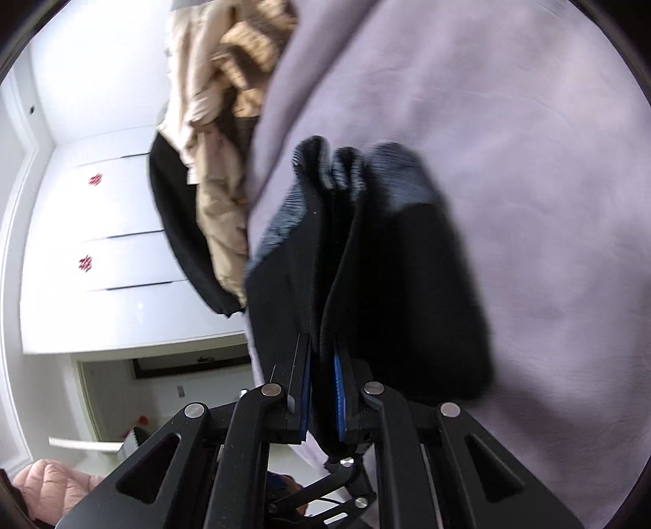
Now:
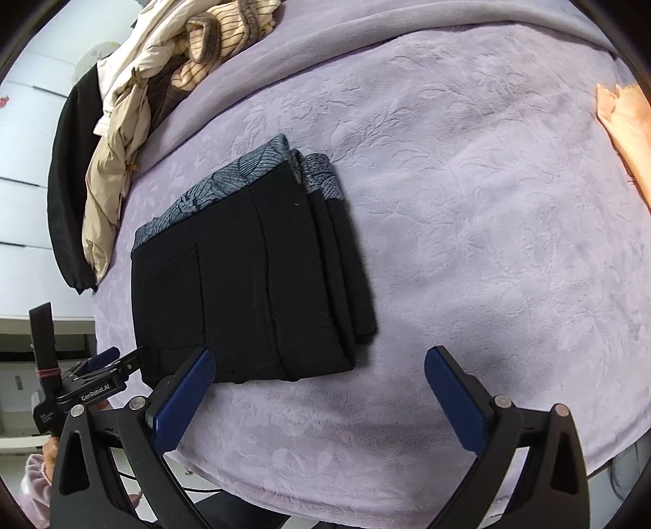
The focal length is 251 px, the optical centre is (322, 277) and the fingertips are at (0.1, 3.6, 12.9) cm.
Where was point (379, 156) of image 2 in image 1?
[463, 120]
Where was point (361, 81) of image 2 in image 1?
[398, 35]
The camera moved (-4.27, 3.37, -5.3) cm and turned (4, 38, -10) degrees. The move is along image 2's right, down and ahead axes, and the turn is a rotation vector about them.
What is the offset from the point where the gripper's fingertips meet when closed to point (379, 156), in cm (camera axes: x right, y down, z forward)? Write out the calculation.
Same point in image 1: (463, 120)
Lens distortion: too large to triangulate
Estimated depth ≈ 20.4 cm
Right of the camera ≈ 5.2 cm
Down from the camera ≈ -11.0 cm
From the fingertips = (right, down, depth) − fingertips = (5.2, -11.0, 20.4) − (0.1, 3.6, 12.9) = (5.1, -14.6, 7.5) cm
Between the fingers? no
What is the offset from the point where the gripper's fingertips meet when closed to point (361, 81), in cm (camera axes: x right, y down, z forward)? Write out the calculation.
Same point in image 1: (398, 35)
Lens distortion: too large to triangulate
Estimated depth ≈ 20.4 cm
Right of the camera ≈ 4.2 cm
Down from the camera ≈ -20.8 cm
From the fingertips = (right, down, depth) − fingertips = (4.2, -20.8, 20.4) − (0.1, 3.6, 12.9) = (4.1, -24.4, 7.5) cm
Between the fingers? no
